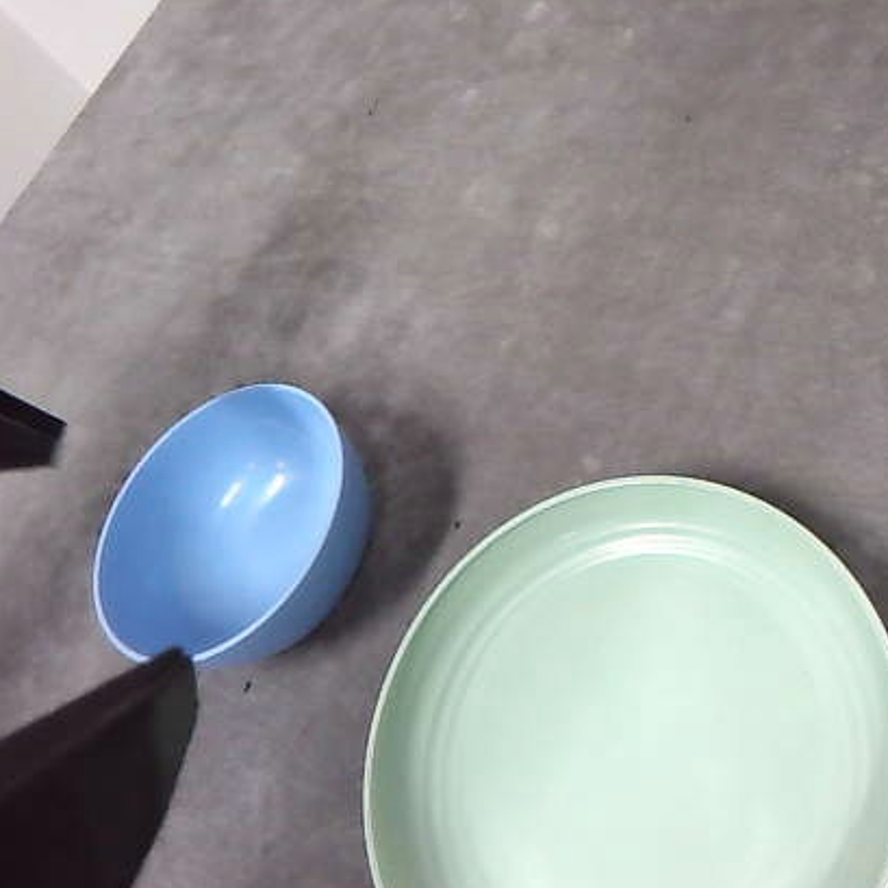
Prompt: Mirror this picture across its horizontal midline: is the blue bowl at (x=235, y=533) now right or left of centre?
Response: left

Prompt: Measuring sideways from the blue bowl at (x=235, y=533), which edge of the frame, left or right, could a ruler reach only in the longest distance?
Response: right

